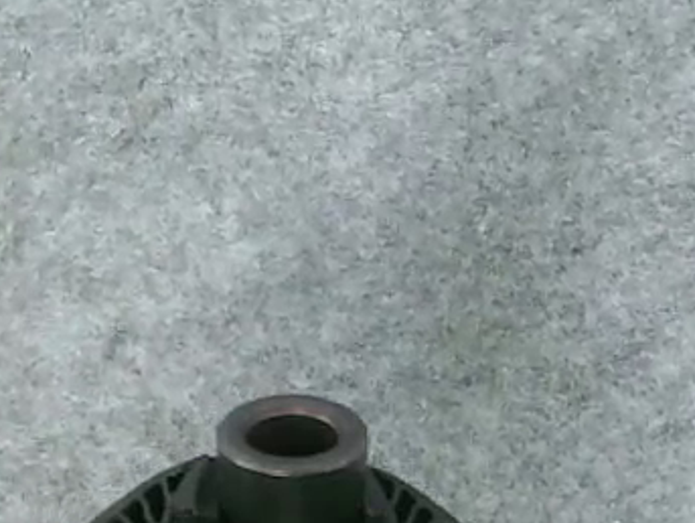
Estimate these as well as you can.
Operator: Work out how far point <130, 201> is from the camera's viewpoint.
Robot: 0.300 m
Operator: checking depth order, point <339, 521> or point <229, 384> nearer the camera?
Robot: point <339, 521>
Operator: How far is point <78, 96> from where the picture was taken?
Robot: 0.314 m
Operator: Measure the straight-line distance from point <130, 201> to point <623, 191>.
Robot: 0.160 m
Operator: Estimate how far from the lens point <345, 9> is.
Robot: 0.326 m
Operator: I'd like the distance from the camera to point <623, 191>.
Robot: 0.301 m
